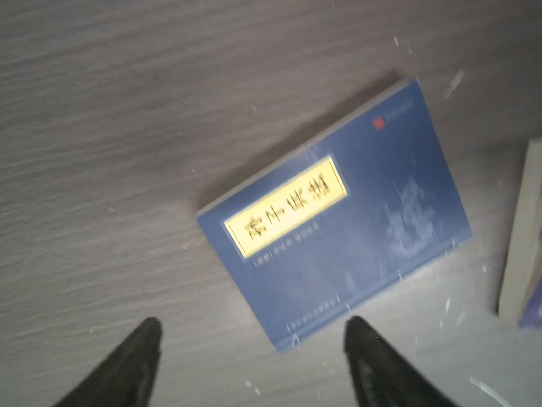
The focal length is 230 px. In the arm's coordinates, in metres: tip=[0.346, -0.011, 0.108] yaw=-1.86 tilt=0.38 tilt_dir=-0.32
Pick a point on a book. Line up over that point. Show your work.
Book: pixel (327, 228)
Where the gripper would land: (247, 258)
Offset right in the picture ≈ 0.062 m
Offset up in the picture ≈ 0.022 m
Picture right, in the arm's axes = (cos(yaw), sin(yaw)) = (cos(-1.86), sin(-1.86)) = (-0.285, -0.958)
Picture up, in the arm's axes = (-sin(yaw), cos(yaw)) = (0.958, -0.285)
Move = offset right * picture right + offset up * picture up = 0.062 * (-0.285, -0.958) + 0.022 * (0.958, -0.285) = (0.003, -0.066) m
Goal = tip + move = (0.346, -0.011) + (0.003, -0.066) = (0.349, -0.077) m
Distance to move = sqrt(0.003^2 + (-0.066)^2) = 0.066 m
Lined up to begin with (within 0.02 m)? 0.066 >= 0.02, so no
